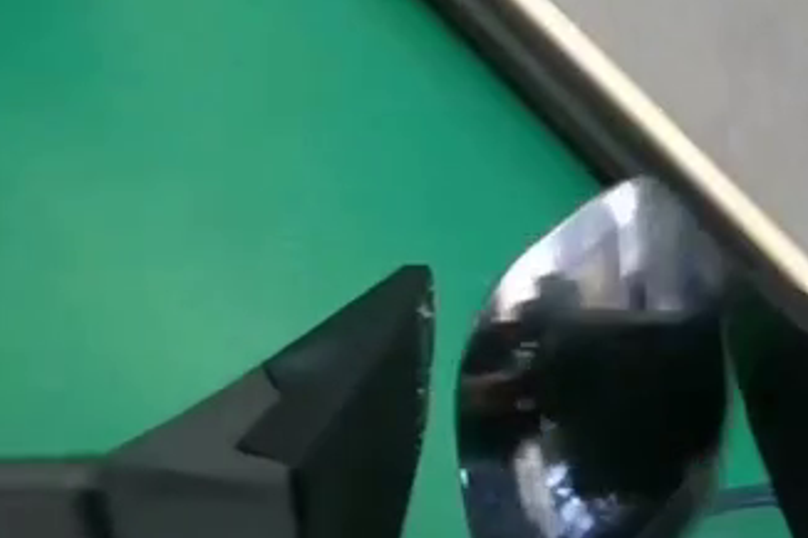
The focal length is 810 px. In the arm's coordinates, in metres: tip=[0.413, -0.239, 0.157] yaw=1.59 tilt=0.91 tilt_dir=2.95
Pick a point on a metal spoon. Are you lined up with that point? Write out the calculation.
Metal spoon: pixel (591, 373)
Where the gripper would land if lowered straight down: (585, 305)
Offset right in the picture ≈ -0.001 m
Offset up in the picture ≈ -0.010 m
Picture right, in the arm's axes = (cos(yaw), sin(yaw)) = (cos(1.59), sin(1.59)) = (-0.019, 1.000)
Picture up, in the arm's axes = (-sin(yaw), cos(yaw)) = (-1.000, -0.019)
Move = offset right × picture right + offset up × picture up = -0.001 × (-0.019, 1.000) + (-0.010) × (-1.000, -0.019) = (0.010, -0.001) m
Goal = tip + move = (0.413, -0.239) + (0.010, -0.001) = (0.423, -0.240) m
Distance to move = √(0.010² + (-0.001)²) = 0.010 m
Lined up (within 0.02 m)? 0.010 < 0.02, so yes
